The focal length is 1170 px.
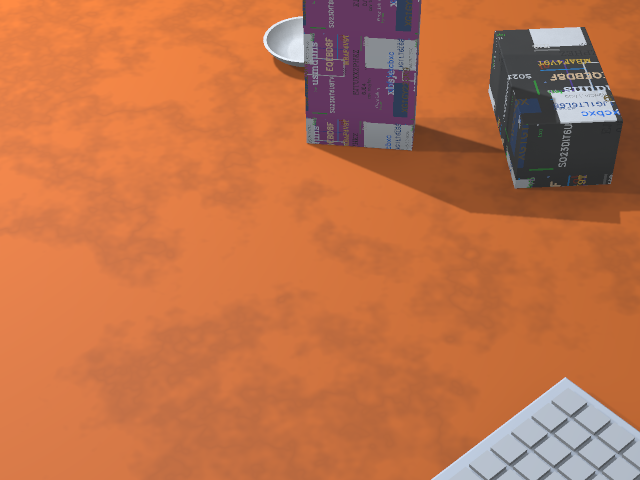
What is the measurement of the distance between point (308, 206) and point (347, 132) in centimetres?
8.4

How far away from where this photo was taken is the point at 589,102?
908mm

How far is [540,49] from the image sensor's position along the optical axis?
3.164 feet

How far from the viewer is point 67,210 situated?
0.921 meters

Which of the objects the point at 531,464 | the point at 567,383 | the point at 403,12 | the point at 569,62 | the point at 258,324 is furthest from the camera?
the point at 569,62

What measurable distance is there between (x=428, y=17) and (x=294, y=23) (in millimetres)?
133

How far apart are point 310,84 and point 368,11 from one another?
0.276 feet

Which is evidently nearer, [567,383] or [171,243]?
[567,383]

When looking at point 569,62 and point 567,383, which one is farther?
point 569,62

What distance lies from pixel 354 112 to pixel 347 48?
6.1cm

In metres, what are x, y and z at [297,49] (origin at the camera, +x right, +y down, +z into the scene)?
(-0.021, -0.176, 1.079)

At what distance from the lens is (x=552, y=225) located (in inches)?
35.40

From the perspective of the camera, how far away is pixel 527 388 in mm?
779

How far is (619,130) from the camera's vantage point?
89.7cm

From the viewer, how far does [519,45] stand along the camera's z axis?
0.969 meters

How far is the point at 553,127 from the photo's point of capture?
2.927 feet

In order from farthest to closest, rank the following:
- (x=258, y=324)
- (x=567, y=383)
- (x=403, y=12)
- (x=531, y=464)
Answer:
(x=403, y=12)
(x=258, y=324)
(x=567, y=383)
(x=531, y=464)

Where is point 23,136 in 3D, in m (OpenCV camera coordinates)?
(-0.253, -0.088, 0.994)

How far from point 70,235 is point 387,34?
0.289m

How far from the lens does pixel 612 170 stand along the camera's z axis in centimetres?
92.4

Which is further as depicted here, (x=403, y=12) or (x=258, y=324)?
(x=403, y=12)

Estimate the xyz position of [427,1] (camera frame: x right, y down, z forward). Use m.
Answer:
(0.106, -0.235, 1.146)

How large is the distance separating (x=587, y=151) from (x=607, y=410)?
243 millimetres
